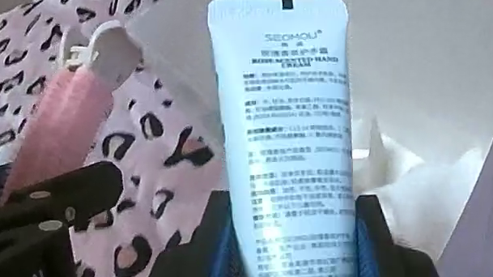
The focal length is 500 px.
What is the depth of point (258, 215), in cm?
10.5
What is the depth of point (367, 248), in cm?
9.6
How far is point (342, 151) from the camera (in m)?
0.112
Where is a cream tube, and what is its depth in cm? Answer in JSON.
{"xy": [281, 53], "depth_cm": 12.3}
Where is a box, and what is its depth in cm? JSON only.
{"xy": [452, 71], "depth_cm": 23.3}
